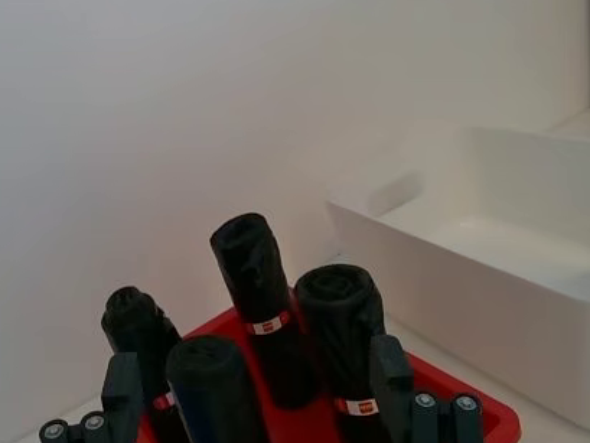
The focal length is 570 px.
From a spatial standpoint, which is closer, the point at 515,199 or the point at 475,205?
the point at 515,199

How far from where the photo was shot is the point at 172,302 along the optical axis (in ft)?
1.832

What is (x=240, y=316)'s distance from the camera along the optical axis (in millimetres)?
421

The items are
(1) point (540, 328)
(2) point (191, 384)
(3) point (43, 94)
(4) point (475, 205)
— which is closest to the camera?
(2) point (191, 384)

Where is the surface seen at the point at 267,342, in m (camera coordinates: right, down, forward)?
(-0.021, 0.088, 0.426)

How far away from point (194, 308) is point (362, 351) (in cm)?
29.8

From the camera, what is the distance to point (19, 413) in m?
0.493

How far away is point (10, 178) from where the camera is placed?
0.440m

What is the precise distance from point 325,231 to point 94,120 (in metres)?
0.291

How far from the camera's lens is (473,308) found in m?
0.420

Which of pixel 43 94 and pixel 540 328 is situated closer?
pixel 540 328

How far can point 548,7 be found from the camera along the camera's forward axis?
0.788m

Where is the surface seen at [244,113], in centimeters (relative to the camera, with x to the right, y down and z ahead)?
(-5.0, -10.7, 55.4)

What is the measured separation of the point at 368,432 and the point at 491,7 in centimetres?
58.4

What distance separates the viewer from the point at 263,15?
54.0cm

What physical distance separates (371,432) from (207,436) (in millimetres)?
102

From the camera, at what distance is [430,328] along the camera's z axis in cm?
48.7

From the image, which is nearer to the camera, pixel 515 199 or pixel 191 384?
pixel 191 384

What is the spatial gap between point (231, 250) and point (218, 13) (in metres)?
0.247

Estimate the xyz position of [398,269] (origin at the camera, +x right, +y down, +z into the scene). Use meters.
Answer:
(0.083, 0.038, 0.481)

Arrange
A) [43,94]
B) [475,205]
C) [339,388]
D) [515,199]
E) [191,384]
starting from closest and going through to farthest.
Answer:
[191,384] → [339,388] → [43,94] → [515,199] → [475,205]

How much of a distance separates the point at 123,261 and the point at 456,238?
1.138 feet

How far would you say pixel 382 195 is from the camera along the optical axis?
598mm
